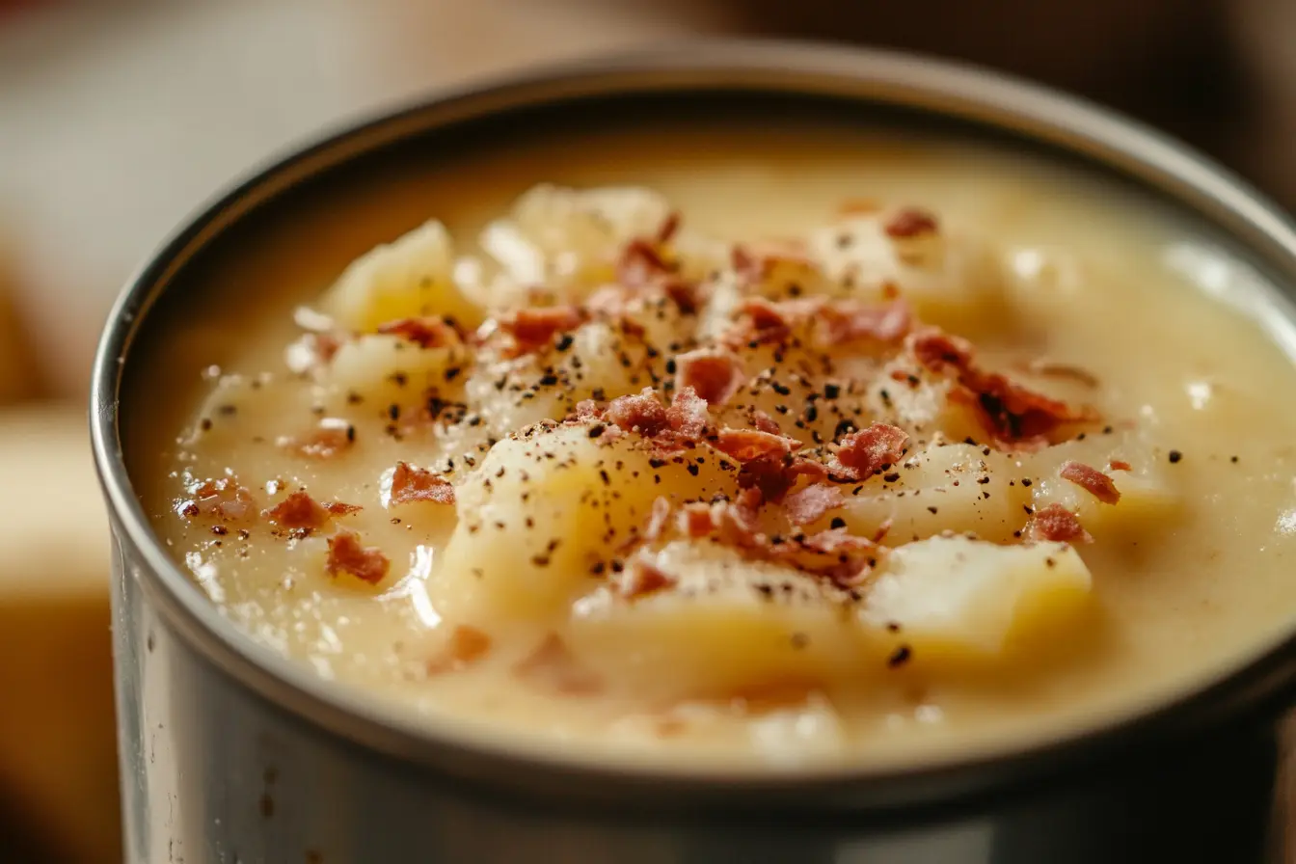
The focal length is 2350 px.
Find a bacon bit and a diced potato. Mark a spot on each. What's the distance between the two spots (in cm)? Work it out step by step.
Bacon bit: pixel (994, 392), depth: about 15.6 cm
Diced potato: pixel (554, 520), depth: about 13.8 cm
Difference in the image plane: about 2.9 cm
Depth difference = 15.6 - 13.8 = 1.8 cm
Straight-line distance = sqrt(difference in the image plane^2 + depth difference^2) = sqrt(2.9^2 + 1.8^2) = 3.4 cm
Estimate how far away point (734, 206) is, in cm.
18.5
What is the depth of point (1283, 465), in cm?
15.2
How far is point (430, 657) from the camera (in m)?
0.132
